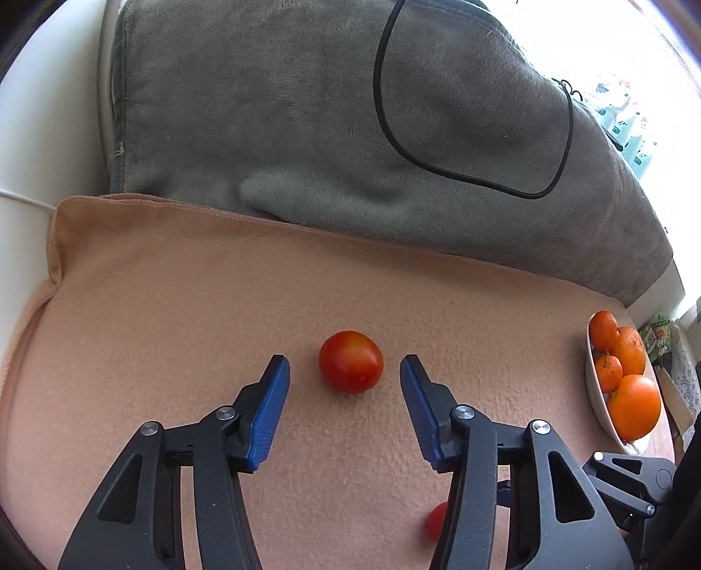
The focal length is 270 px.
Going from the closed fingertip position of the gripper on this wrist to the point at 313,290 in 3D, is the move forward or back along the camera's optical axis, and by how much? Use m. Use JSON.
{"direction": "forward", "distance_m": 0.038}

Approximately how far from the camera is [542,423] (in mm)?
61

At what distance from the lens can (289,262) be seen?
17.7 cm

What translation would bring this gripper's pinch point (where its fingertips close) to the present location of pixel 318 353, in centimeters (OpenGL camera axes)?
(-1.4, 0.1, -1.3)

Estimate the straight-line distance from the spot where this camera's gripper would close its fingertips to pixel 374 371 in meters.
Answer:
0.016

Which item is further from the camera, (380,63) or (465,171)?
(465,171)

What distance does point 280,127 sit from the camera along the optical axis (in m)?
0.145

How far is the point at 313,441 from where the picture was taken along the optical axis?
0.368 feet

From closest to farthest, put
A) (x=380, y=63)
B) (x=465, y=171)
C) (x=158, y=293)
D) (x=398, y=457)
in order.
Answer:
(x=380, y=63)
(x=398, y=457)
(x=158, y=293)
(x=465, y=171)

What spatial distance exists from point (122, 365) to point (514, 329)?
27.6cm

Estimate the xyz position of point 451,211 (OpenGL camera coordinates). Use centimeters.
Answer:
(7.4, 5.6, -17.2)

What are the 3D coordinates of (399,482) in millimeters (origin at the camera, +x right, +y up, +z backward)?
(26, -93, -106)

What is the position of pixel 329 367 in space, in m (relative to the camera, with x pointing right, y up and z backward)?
(-0.008, -0.036, -0.122)

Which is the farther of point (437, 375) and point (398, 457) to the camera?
point (437, 375)

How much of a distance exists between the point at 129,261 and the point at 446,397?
19.8cm

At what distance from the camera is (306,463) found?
4.10 inches

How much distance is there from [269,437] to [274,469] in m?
0.034

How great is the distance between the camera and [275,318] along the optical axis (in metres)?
0.149

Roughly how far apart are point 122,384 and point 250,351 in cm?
7.6

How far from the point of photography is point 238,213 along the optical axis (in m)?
0.172

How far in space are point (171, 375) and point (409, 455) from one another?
0.127m

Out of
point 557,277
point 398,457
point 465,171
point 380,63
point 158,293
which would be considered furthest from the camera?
point 557,277

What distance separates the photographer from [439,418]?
0.073 meters

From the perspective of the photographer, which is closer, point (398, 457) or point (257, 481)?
point (257, 481)

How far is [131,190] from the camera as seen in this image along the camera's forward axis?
140 millimetres

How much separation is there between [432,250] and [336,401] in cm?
13.5

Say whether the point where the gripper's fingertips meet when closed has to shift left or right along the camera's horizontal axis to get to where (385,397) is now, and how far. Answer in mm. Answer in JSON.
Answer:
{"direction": "right", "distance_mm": 22}
